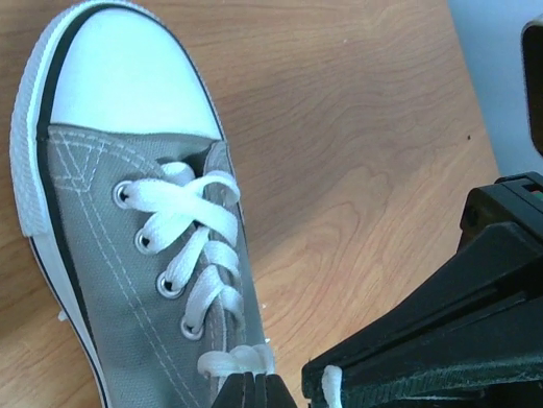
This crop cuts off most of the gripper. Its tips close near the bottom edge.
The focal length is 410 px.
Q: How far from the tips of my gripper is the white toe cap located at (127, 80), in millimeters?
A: Looks like 112 millimeters.
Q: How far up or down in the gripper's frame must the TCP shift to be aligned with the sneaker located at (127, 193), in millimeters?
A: The up/down offset of the sneaker located at (127, 193) from the tool axis, in the gripper's own frame, is 34 millimeters up.
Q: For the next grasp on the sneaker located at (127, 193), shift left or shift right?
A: It's left for the sneaker located at (127, 193).
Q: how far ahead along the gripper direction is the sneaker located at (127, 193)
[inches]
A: 2.1 inches along the approach axis.
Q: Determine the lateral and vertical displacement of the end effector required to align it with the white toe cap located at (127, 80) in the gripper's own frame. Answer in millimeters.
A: Move 44 millimeters to the left and 66 millimeters up.
